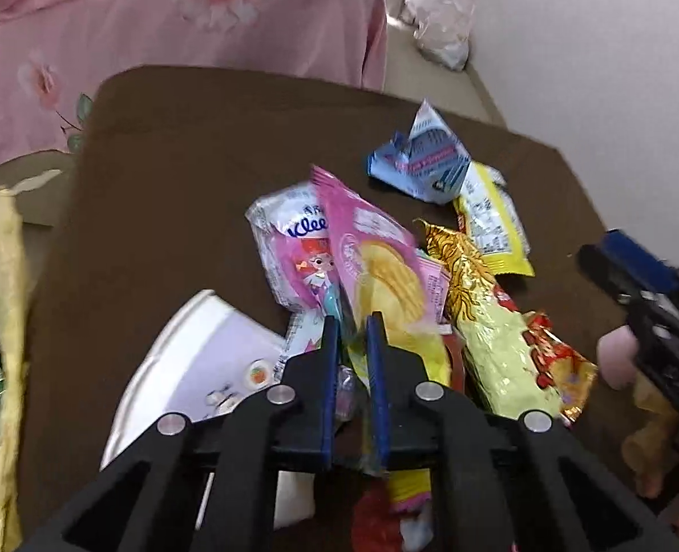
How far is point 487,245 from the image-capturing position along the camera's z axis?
229 mm

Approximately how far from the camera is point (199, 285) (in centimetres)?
17.6

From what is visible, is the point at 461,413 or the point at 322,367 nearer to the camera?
the point at 461,413

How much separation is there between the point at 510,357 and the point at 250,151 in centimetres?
21.4

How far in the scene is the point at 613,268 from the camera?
0.459 feet

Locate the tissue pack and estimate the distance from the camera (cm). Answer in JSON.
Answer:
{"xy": [295, 244], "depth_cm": 14.1}

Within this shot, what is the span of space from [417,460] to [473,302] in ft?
0.44

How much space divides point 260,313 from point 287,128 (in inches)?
6.16

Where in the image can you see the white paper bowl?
(198,364)

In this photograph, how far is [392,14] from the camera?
1.67 metres

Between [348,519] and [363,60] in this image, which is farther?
[363,60]

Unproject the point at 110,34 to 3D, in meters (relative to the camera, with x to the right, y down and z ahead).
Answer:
(-0.288, -0.286, 0.282)

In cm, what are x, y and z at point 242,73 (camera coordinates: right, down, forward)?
(-9.3, -18.8, 28.1)

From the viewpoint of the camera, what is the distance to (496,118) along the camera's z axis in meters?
1.25

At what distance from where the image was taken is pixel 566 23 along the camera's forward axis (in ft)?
2.52

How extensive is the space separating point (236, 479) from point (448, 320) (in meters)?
0.16

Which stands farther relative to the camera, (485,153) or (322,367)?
(485,153)

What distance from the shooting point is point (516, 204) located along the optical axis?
0.30 meters

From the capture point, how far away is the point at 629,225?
663 millimetres
